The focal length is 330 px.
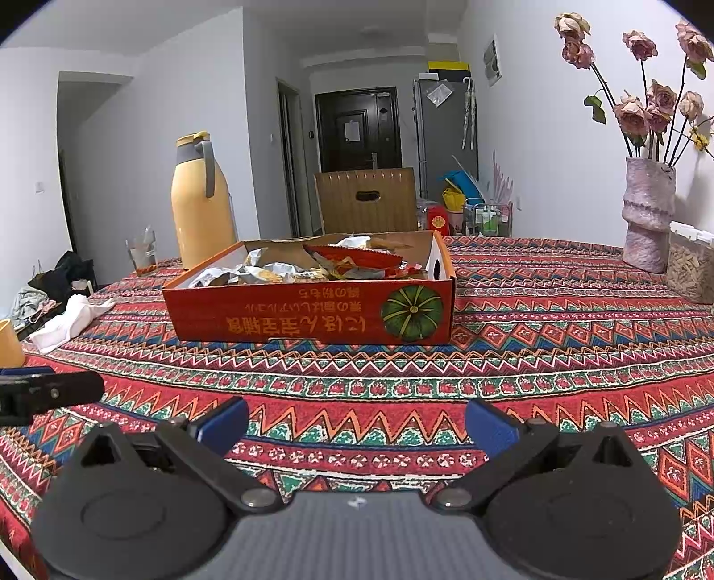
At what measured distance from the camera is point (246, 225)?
280.1cm

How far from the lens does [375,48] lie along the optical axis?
3354 mm

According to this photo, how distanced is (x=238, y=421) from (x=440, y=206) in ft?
6.795

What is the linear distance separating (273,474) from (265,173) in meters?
3.182

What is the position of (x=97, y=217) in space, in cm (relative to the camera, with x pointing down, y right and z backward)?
(-124.0, -308.0, -287.6)

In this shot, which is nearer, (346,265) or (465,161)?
(346,265)

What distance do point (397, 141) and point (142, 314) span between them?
4.678m

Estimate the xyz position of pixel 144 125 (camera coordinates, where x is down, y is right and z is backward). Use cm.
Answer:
(-198.6, -215.7, -238.7)

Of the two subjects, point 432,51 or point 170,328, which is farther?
point 432,51

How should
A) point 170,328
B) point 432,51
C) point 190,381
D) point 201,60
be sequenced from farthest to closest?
point 432,51
point 201,60
point 170,328
point 190,381

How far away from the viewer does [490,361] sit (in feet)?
0.950

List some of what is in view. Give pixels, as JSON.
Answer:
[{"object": "seed jar", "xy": [688, 267]}]

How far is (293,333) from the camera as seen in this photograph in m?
0.340

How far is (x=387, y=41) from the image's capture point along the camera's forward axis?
313.9 cm

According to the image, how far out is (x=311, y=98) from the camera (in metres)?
3.971

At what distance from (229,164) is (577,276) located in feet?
9.500

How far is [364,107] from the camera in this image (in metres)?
4.055

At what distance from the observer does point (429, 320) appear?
0.310 m
